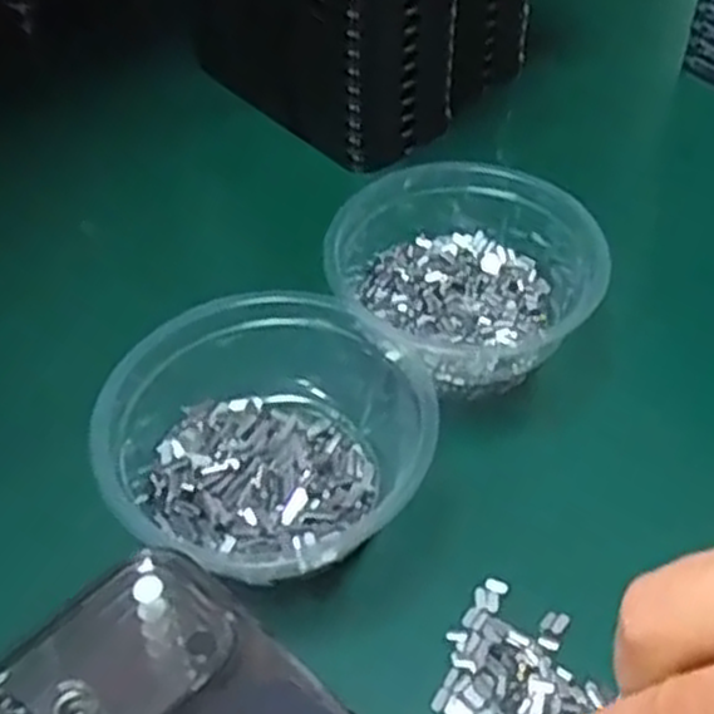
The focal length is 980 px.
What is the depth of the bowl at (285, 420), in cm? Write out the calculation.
Edges: (89, 438), (438, 438)
Physical span ≈ 12.4 cm
Span in the image = 438 - 89 = 349 px
Distance from the camera = focal length × physical span / span in the image = 980 × 12.4 / 349 = 34.8 cm
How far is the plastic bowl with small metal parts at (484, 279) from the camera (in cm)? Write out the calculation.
Edges: (372, 180), (557, 349)
Physical span ≈ 10.5 cm
Span in the image = √((557 - 372)² + (349 - 180)²) = 251 px
Distance from the camera = focal length × physical span / span in the image = 980 × 10.5 / 251 = 41.0 cm
